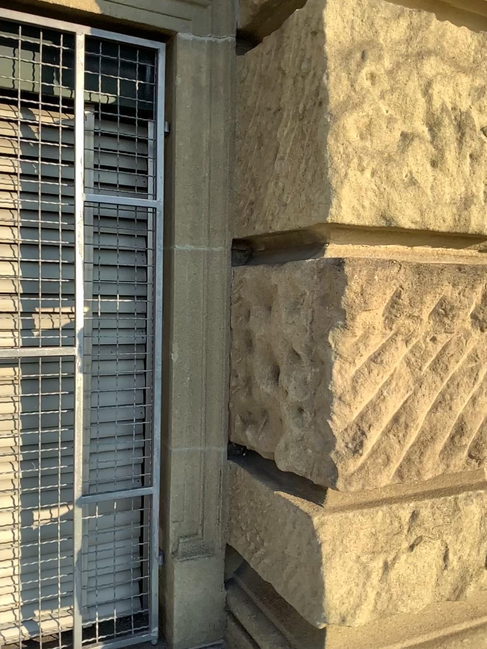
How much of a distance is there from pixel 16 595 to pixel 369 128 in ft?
4.51

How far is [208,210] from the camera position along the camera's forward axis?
1398mm

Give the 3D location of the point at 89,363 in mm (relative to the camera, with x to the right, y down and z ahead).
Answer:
(-383, 97, 1395)

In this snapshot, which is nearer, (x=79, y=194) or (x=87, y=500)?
(x=79, y=194)

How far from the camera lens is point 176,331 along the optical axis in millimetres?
1424

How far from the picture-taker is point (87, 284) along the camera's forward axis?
1.36 metres

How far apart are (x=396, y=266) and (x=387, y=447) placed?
13.9 inches

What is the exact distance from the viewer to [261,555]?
4.31ft

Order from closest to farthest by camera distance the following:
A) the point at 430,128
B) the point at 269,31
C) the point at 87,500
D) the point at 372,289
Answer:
the point at 372,289 → the point at 430,128 → the point at 269,31 → the point at 87,500

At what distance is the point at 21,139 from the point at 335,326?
87 centimetres

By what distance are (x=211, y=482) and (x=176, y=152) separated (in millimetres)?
838

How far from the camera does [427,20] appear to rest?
44.6 inches

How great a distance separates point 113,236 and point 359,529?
0.90m

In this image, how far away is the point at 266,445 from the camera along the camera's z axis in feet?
4.21

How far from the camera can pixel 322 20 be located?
1045mm

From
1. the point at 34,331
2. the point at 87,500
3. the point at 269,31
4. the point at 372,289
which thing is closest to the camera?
the point at 372,289

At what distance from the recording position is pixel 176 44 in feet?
4.44

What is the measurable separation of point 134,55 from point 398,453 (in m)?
1.13

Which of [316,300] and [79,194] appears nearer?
[316,300]

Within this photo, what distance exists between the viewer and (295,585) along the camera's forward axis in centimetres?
112

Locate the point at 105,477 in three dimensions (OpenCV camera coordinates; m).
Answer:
(-0.37, 0.41, 1.49)

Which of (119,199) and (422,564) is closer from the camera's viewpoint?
(422,564)

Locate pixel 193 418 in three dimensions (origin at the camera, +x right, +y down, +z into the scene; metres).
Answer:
(-0.13, 0.24, 1.43)
